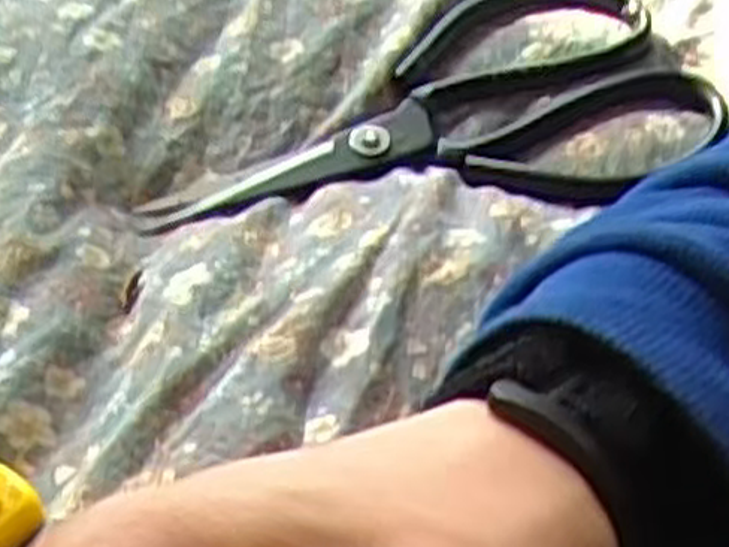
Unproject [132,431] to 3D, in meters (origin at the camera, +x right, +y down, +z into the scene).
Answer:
(-0.052, 0.036, 0.256)

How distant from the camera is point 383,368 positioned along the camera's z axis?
271 mm

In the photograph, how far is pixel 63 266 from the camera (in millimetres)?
297

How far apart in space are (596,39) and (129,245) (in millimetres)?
173

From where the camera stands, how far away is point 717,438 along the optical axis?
186mm

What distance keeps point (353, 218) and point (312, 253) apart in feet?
0.062

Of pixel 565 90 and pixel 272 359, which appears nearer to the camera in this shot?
pixel 272 359

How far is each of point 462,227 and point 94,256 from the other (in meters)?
0.099

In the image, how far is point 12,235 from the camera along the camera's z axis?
29.8cm

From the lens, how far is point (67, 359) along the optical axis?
0.280 metres

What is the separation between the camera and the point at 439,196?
1.044ft

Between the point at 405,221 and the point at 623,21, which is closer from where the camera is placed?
the point at 405,221

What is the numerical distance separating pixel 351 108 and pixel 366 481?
20.8 centimetres

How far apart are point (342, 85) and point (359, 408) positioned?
0.136m

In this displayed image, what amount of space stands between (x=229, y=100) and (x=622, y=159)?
123 millimetres

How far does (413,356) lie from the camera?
10.88 inches

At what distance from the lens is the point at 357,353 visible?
27.4 centimetres

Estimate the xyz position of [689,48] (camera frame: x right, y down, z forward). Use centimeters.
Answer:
(11.0, -7.6, 37.4)

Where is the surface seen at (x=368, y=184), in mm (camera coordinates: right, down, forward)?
(1, -26, 329)

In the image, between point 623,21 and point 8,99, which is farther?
point 623,21

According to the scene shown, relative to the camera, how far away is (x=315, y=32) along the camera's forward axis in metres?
0.368

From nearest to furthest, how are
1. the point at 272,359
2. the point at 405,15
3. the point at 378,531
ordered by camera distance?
the point at 378,531
the point at 272,359
the point at 405,15

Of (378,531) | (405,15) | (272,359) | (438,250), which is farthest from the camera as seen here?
(405,15)
